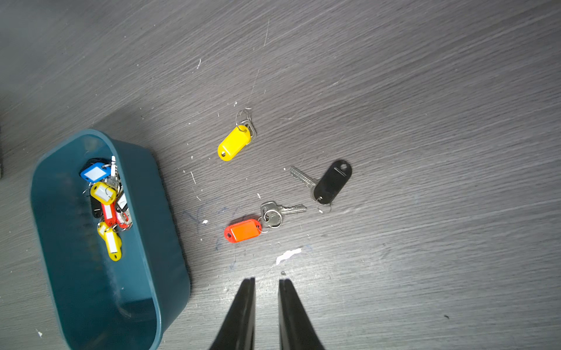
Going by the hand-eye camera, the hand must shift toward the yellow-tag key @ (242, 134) up.
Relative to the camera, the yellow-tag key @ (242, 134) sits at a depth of 23.2 cm.
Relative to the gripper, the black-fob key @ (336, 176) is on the right.
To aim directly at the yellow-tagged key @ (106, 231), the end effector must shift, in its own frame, down.
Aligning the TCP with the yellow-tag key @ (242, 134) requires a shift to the left.
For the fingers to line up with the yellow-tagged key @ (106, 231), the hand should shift 25.0 cm to the left.
